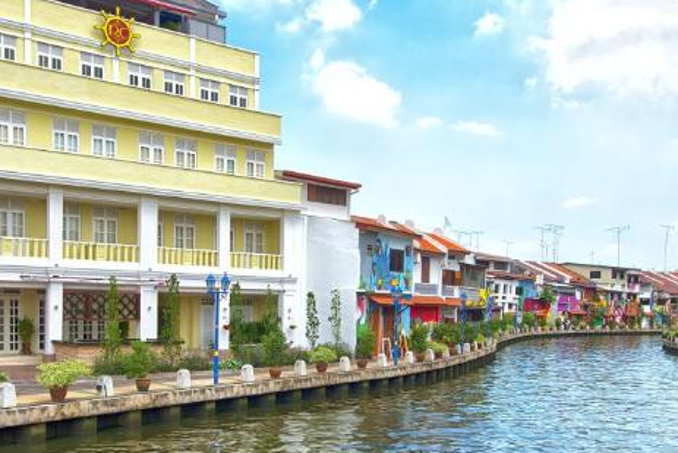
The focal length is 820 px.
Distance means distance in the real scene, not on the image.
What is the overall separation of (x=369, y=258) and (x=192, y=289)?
682 inches

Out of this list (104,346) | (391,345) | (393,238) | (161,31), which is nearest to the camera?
(104,346)

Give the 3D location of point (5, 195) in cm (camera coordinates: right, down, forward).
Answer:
(-1365, -122, 3344)

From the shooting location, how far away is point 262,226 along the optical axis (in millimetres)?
41936

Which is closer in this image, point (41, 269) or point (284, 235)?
point (41, 269)

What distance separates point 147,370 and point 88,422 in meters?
7.22

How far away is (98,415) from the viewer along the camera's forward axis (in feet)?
77.0

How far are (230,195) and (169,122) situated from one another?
4.29 m

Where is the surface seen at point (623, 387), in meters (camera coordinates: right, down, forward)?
(14.07, 8.03, 40.51)

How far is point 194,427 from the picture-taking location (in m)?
24.9

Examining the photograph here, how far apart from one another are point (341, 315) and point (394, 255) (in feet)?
42.2

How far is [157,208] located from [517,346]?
50964 mm

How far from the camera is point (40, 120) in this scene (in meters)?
33.8

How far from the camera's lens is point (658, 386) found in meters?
41.3

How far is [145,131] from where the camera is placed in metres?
37.0

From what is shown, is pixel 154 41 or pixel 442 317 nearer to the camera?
pixel 154 41

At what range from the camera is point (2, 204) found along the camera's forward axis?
3351 centimetres

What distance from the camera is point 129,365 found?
94.7ft

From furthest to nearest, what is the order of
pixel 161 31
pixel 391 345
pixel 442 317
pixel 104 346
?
pixel 442 317 → pixel 391 345 → pixel 161 31 → pixel 104 346

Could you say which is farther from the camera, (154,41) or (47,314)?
(154,41)

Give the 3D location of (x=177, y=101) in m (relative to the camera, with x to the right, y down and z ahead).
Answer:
(-7.31, -5.57, 37.43)

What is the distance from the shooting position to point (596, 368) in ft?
174

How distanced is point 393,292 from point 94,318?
21388 millimetres
